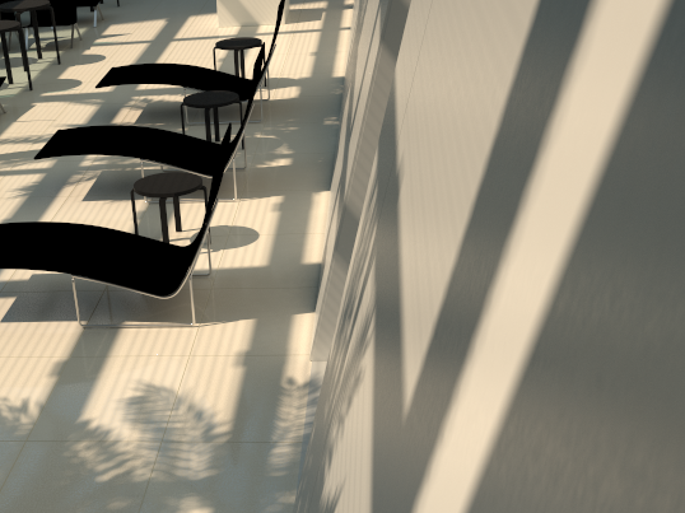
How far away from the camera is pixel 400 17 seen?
654 cm

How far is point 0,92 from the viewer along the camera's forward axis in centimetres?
1460

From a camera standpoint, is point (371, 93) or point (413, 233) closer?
point (413, 233)

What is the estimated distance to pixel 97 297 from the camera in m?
8.38

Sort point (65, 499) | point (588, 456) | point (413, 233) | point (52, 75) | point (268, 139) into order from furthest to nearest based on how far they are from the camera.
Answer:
point (52, 75) > point (268, 139) > point (65, 499) > point (413, 233) > point (588, 456)

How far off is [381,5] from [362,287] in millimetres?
3831

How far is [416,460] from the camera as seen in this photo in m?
1.82

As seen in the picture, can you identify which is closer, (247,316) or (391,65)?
(391,65)

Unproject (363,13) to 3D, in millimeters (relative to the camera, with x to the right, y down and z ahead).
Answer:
(166, -2221, 11449)

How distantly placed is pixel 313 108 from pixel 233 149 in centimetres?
318

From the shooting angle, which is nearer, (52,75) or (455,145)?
(455,145)

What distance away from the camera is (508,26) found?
1929 millimetres

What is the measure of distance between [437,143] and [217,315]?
5.59 meters

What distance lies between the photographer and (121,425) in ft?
21.4

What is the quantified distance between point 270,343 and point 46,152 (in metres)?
3.88

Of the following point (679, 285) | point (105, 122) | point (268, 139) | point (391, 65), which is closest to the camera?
point (679, 285)

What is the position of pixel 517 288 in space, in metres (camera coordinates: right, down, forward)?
(0.21, 0.04, 1.37)

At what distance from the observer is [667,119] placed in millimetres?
959

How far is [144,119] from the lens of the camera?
43.0 feet

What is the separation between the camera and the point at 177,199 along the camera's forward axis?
376 inches

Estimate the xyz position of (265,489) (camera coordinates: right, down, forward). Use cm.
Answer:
(-40, 122, 586)

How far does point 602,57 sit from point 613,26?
0.03m

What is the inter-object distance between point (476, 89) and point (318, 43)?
14.5 meters
